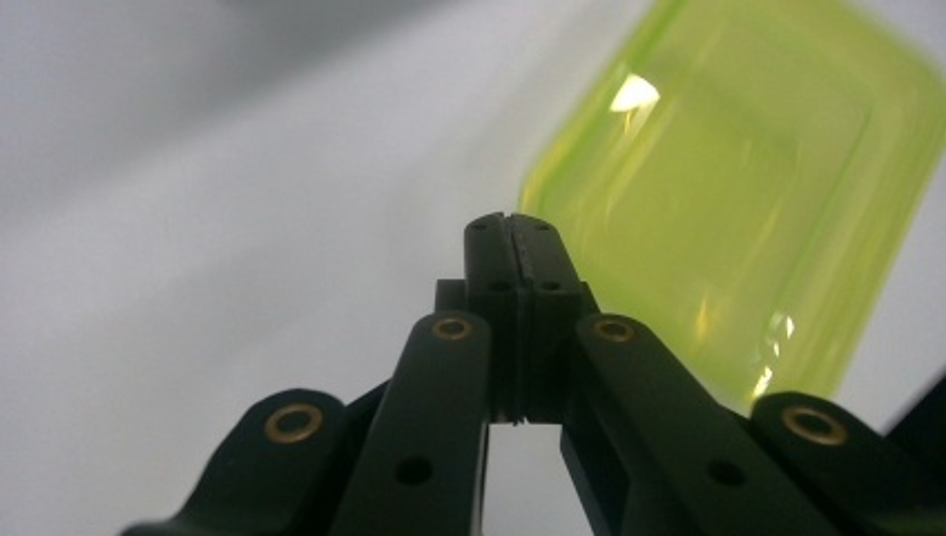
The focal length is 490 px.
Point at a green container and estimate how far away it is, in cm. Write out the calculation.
Location: (730, 175)
Endpoints: (607, 71), (883, 275)
Apparent size = sqrt((883 - 607)**2 + (275 - 71)**2) = 343 px
True size ~ 14.7 cm
Distance = focal length * true size / apparent size = 490 * 14.7 / 343 = 21.0 cm
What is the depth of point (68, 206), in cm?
16.2
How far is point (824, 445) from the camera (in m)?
0.058
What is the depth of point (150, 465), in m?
0.149
